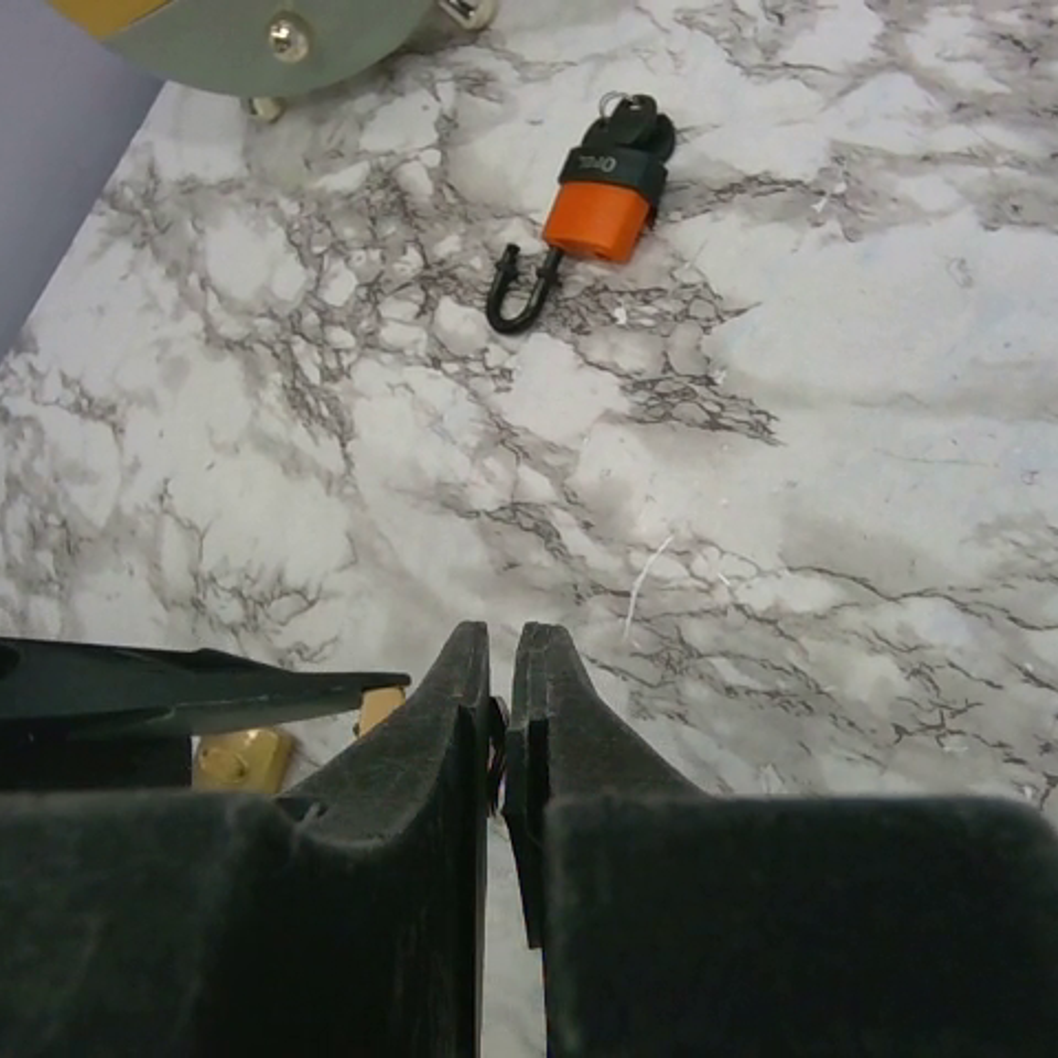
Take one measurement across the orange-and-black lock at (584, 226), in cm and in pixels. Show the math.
Actual span ≈ 10.8 cm
Edge pixels: (515, 332), (659, 113)
Span in pixels = √((659 - 515)² + (332 - 113)²) = 262 px
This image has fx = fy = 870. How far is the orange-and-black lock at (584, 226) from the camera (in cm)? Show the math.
Distance from the camera = focal length · actual span / span in pixels = 870 · 10.8 / 262 = 35.9 cm
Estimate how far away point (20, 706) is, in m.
0.167
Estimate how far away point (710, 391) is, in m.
0.327
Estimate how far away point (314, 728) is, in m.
0.376
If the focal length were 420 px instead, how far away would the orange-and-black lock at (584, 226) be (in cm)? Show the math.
Distance from the camera = focal length · actual span / span in pixels = 420 · 10.8 / 262 = 17.3 cm
